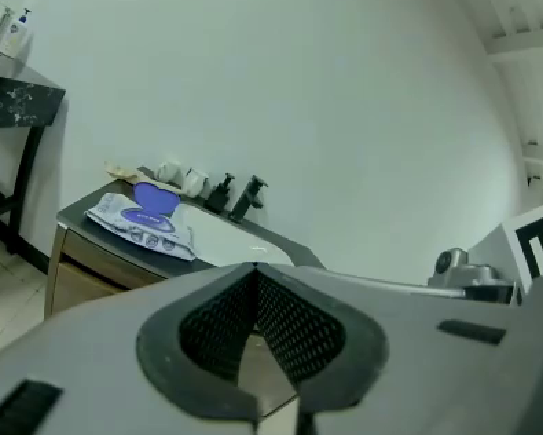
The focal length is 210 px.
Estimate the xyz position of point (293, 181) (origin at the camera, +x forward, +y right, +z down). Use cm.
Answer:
(84.8, 9.2, -14.8)

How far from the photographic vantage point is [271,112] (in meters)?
0.710

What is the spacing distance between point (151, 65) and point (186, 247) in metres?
0.645

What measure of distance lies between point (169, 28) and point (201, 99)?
0.304m

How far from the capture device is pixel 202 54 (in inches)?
21.88

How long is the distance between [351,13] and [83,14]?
1.148m

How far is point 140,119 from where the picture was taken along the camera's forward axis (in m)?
0.590

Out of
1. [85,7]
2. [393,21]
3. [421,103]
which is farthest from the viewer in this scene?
[421,103]

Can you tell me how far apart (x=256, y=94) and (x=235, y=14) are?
1.079 ft

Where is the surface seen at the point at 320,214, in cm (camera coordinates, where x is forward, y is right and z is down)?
(95.2, 22.5, -1.2)

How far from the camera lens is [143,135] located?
0.617 meters

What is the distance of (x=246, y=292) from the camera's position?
4.17 inches

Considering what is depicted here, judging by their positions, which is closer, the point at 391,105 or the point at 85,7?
the point at 85,7

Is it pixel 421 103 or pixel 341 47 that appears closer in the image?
pixel 341 47

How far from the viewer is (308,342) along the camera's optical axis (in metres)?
0.082

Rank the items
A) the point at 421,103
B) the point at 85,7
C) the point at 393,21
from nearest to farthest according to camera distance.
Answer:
the point at 85,7, the point at 393,21, the point at 421,103

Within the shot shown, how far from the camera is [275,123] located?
2.401 ft

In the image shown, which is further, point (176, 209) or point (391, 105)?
point (391, 105)

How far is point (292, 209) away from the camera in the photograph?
90.0cm

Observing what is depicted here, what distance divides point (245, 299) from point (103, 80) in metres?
0.863

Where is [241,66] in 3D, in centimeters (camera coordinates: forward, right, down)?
(61.1, -10.2, -53.9)

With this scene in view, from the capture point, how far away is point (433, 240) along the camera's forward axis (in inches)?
53.03

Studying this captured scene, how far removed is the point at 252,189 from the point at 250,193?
1.7cm
